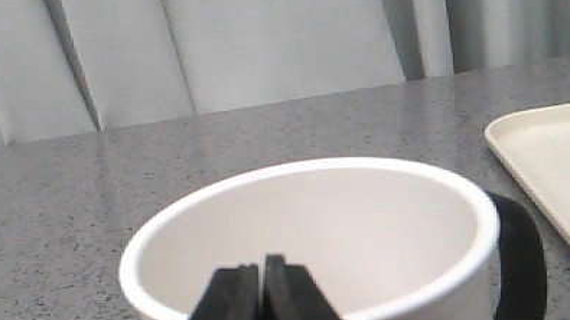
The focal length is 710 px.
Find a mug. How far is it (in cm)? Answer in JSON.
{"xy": [323, 268], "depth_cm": 23.1}
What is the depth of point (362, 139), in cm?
50.4
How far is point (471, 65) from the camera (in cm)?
65.3
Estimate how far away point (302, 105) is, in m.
0.61
